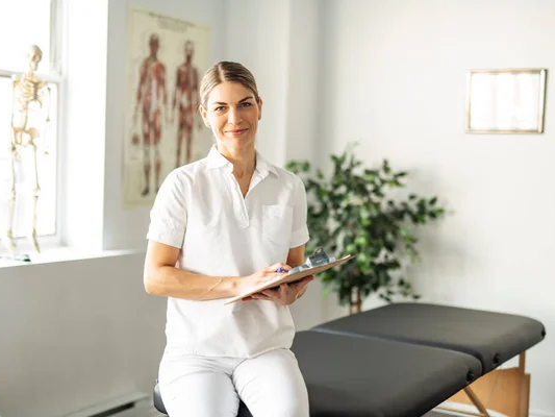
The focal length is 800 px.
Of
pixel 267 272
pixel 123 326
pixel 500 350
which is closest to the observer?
pixel 267 272

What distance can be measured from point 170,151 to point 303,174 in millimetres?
837

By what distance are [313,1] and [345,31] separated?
9.3 inches

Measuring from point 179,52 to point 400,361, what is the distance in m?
1.98

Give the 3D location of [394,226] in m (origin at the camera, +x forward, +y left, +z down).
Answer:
(3.99, -0.58, 0.09)

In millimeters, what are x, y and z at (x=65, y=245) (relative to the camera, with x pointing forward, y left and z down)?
(3590, 955, 166)

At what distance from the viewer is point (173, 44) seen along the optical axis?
3821mm

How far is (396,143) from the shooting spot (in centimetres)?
425

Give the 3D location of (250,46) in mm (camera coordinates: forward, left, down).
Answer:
(4268, 144, -863)

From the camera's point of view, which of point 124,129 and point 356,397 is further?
point 124,129

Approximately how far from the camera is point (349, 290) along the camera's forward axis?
13.4 feet

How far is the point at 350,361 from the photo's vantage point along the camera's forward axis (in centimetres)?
260

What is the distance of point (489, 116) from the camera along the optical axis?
3989 mm

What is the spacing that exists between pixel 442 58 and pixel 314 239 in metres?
1.13

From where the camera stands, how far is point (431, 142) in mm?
4149

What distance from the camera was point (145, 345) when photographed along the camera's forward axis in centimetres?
366

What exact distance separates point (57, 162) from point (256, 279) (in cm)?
185

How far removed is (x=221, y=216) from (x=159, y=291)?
247 mm

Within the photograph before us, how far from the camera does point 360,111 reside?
436 cm

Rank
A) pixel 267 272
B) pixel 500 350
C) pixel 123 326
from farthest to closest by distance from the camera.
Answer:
pixel 123 326 → pixel 500 350 → pixel 267 272

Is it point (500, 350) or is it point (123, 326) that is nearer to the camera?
point (500, 350)

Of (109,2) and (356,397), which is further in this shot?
(109,2)

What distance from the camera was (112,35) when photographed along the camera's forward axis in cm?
345
